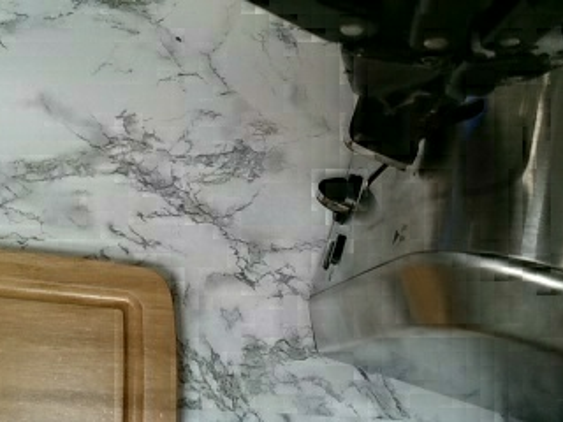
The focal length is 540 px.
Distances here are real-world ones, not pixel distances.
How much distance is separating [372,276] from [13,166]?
0.723 feet

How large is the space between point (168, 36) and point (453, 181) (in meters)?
0.244

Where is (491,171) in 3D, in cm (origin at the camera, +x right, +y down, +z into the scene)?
(6.7, -1.3, 16.9)

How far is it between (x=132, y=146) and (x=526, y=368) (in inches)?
9.71

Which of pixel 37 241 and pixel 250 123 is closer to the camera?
pixel 37 241

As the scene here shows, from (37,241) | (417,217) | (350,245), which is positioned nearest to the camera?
(417,217)

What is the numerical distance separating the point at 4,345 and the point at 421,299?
20.8cm

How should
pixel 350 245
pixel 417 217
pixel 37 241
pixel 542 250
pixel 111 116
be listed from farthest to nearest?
pixel 111 116 > pixel 37 241 > pixel 350 245 > pixel 417 217 > pixel 542 250

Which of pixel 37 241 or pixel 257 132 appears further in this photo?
pixel 257 132

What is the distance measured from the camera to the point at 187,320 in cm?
31.1

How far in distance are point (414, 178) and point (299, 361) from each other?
160 mm

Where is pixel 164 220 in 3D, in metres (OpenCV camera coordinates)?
(-0.069, 0.006, 0.325)

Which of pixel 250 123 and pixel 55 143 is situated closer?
pixel 55 143

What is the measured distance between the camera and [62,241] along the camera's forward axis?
311mm

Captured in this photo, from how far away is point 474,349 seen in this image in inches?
7.21

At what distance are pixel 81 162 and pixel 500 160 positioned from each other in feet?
0.798

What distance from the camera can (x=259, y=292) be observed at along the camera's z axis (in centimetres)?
32.3

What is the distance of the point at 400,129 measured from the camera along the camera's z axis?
18.6cm

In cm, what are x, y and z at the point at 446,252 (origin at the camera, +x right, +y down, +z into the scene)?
(5.2, 1.3, 17.0)

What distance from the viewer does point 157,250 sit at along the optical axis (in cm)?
31.9

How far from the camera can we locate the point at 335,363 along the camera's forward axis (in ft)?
1.046

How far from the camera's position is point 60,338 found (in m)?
0.280

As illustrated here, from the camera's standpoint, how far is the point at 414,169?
198mm
